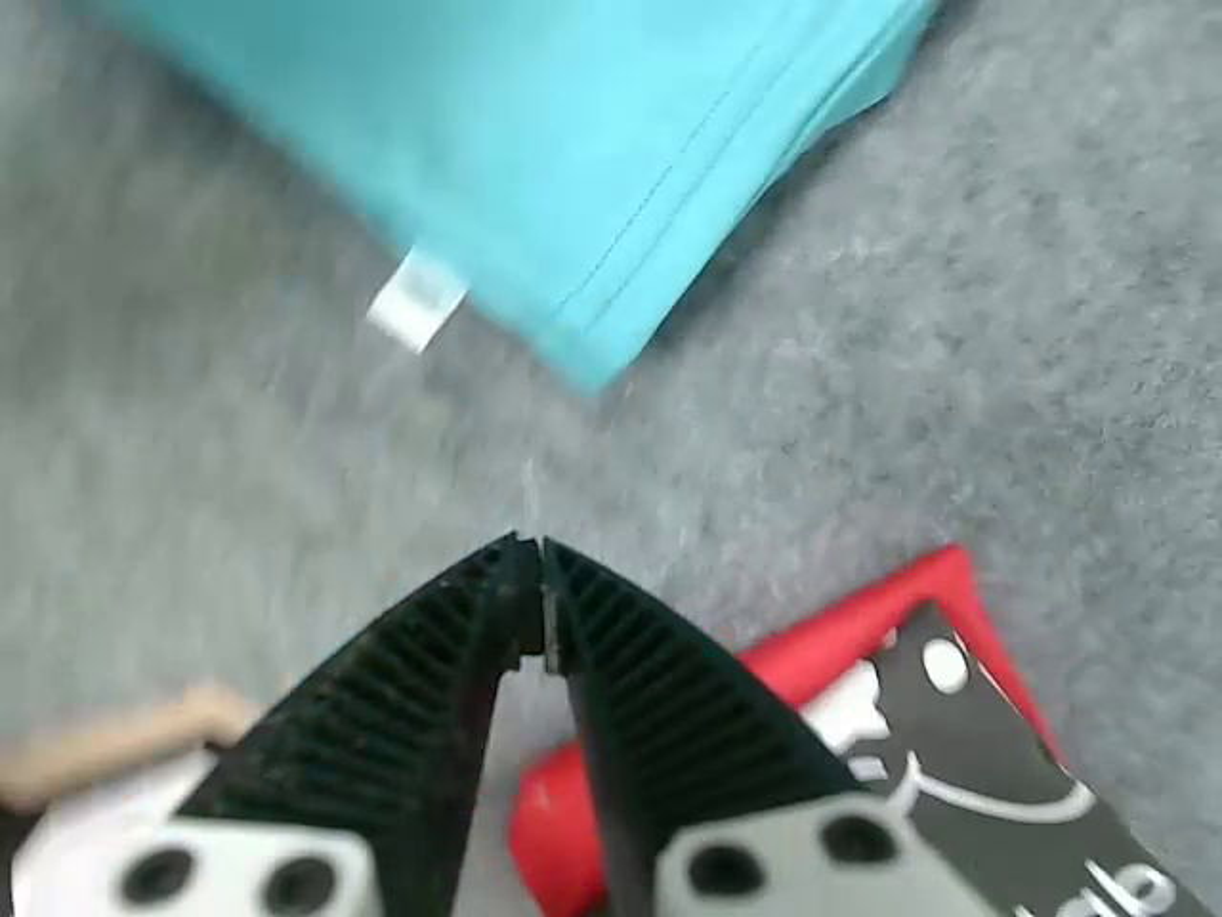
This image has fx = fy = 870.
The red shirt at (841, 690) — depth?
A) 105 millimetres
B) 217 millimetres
B

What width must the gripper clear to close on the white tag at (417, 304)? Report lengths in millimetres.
16 millimetres

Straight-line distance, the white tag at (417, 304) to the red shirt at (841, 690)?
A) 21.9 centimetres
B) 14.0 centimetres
B

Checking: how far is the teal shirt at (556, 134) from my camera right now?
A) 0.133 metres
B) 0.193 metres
B

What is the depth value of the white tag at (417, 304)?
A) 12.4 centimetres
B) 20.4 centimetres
B

